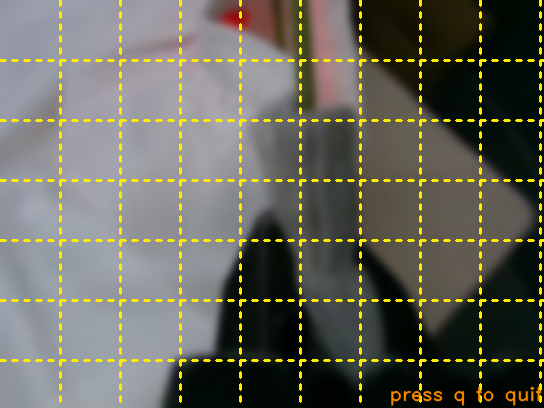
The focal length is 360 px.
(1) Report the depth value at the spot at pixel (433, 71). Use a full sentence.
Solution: The z-distance from the camera to the spot at pixel (433, 71) is 0.89 meters.
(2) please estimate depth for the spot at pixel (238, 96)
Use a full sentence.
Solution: The distance between the camera and the spot at pixel (238, 96) comes out to 0.11 meters.
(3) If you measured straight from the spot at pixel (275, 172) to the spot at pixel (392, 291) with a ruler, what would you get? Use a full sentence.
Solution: Between the spot at pixel (275, 172) and the spot at pixel (392, 291), the distance is 0.03 meters.
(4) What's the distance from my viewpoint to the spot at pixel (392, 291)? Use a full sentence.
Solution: The camera is separated from the spot at pixel (392, 291) by 0.07 meters.
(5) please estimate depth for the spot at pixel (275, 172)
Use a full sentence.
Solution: The distance between the lens and the spot at pixel (275, 172) is 0.06 meters.
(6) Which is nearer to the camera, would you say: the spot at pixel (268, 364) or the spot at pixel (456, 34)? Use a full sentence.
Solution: Weighing the spot at pixel (268, 364) against the spot at pixel (456, 34) for camera distance, the nearer is the spot at pixel (268, 364).
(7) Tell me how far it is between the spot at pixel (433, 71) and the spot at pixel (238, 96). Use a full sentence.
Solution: The real-world distance between the spot at pixel (433, 71) and the spot at pixel (238, 96) is approximately 0.93 meters.
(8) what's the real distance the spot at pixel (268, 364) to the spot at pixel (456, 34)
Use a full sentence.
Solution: The 3D distance between the spot at pixel (268, 364) and the spot at pixel (456, 34) comes to 1.06 meters.
